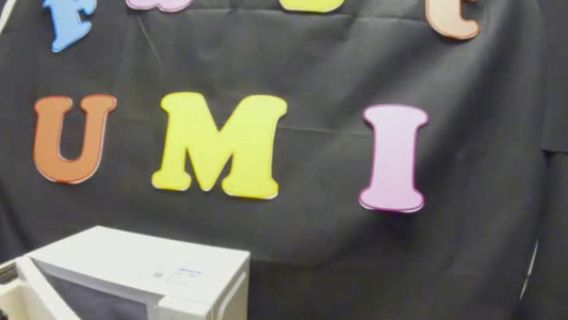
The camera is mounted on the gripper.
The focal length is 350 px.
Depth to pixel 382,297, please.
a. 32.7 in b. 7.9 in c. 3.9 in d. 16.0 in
a

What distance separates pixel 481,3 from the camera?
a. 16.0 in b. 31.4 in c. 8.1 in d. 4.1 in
b

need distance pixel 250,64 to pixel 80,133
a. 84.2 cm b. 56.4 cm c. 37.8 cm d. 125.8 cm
b

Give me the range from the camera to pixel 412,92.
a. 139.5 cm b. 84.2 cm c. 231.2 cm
b

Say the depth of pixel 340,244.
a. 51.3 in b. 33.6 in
b

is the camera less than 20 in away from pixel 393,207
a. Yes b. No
b

